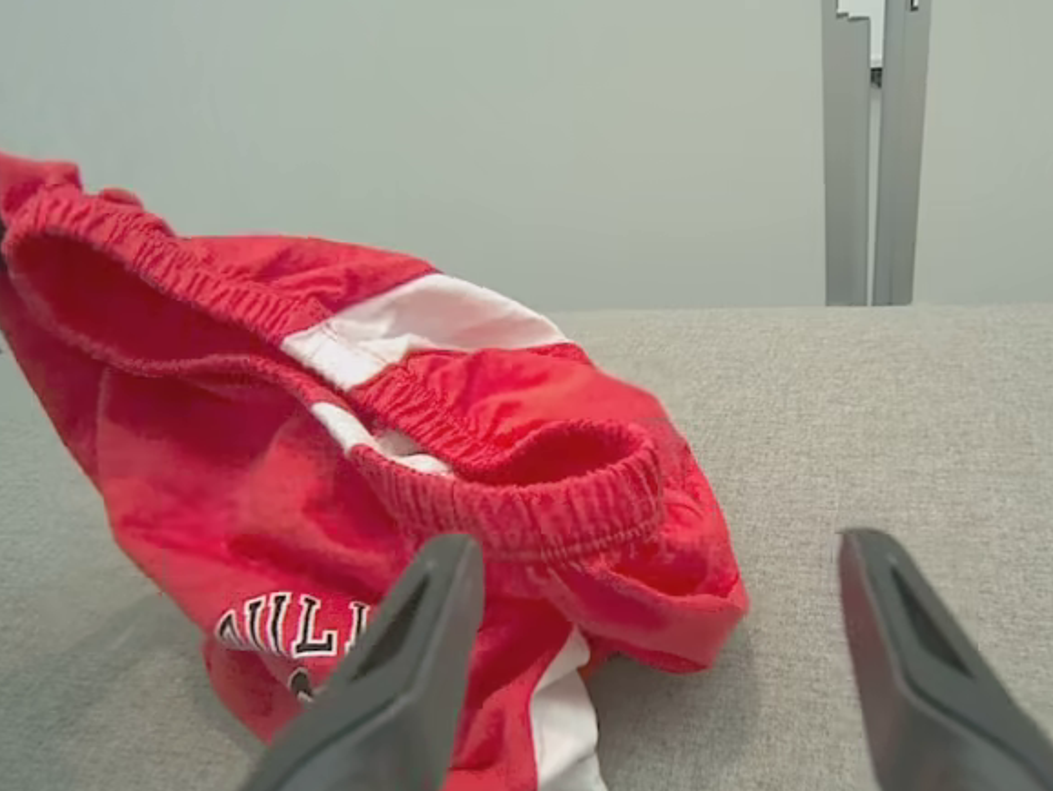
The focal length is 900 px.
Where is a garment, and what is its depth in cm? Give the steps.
Position in the image: (316, 405)
Edges: (178, 602), (475, 286)
Size in pixels = sqrt((475 - 178)^2 + (602 - 286)^2) = 434 px
True size ≈ 12.0 cm
Distance from the camera = focal length * true size / size in pixels = 900 * 12.0 / 434 = 24.9 cm
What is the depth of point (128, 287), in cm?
24.2
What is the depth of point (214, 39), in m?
0.778
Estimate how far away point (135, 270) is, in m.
0.233
